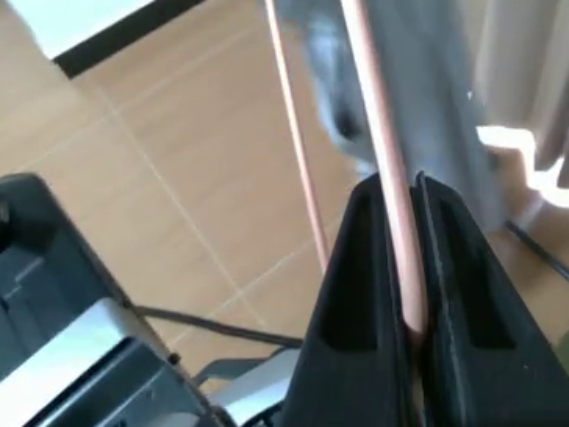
**What's the depth of point column 266, row 58 in this frame?
A) 91.5 cm
B) 163.5 cm**
B)

**Along the viewing direction, how far away is point column 203, row 318?
A) 129.1 cm
B) 213.4 cm
C) 583.2 cm
D) 352.8 cm**
A)

**Say which is nearer to the lens: point column 50, row 251 or point column 210, row 319.
A) point column 50, row 251
B) point column 210, row 319**
A)

**Point column 80, row 249 — depth?
A) 51.4 cm
B) 24.0 cm**
A)

**How far is point column 266, row 58 to point column 210, row 319?
A) 368.0 cm
B) 84.0 cm
C) 175.8 cm**
B)

**please estimate depth for point column 86, row 268
A) 50.6 cm
B) 30.0 cm
C) 17.8 cm
D) 10.5 cm**
A)

**how far apart point column 21, row 252 and point column 86, row 268
A) 3.0 cm
B) 7.4 cm
C) 4.7 cm
D) 1.9 cm**
B)

**Quick check: how far is point column 203, row 318 from point column 80, row 249?
A) 80.9 cm
B) 166.2 cm**
A)

